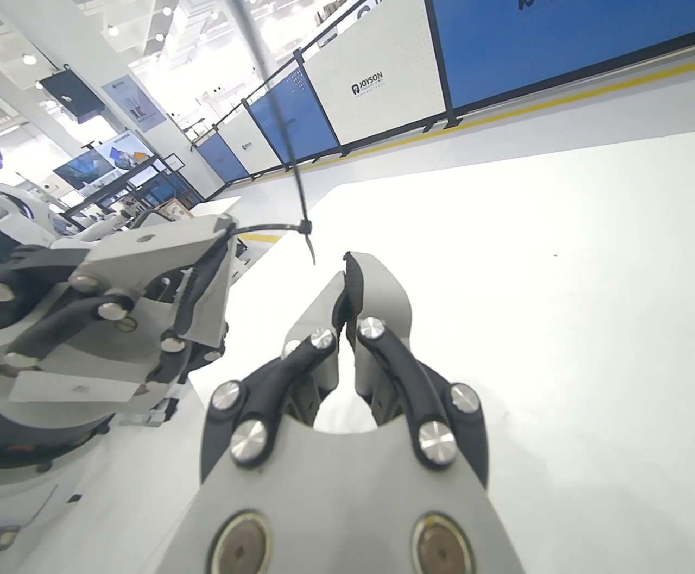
whats closer to the camera the spot at pixel [361, 502] or the spot at pixel [585, 494] Answer: The spot at pixel [361, 502]
Guess how far the spot at pixel [482, 132] is from the lens. Answer: 182.7 centimetres
If you measured from the camera, how much farther would the spot at pixel [164, 519] be than the spot at pixel [136, 275]? Answer: 96.6 centimetres
So how far is the spot at pixel [369, 390] from the spot at pixel [361, 502]? Answer: 4.1 centimetres
Distance, the spot at pixel [214, 327] to the spot at pixel [164, 519]? Answer: 166.1 centimetres
Tell me the distance from the viewpoint to the spot at pixel [214, 327]. Answer: 10.4 centimetres
Find the real distance, not the image one, between the spot at pixel [585, 494] and the spot at pixel [482, 132]. Answer: 218.2 centimetres
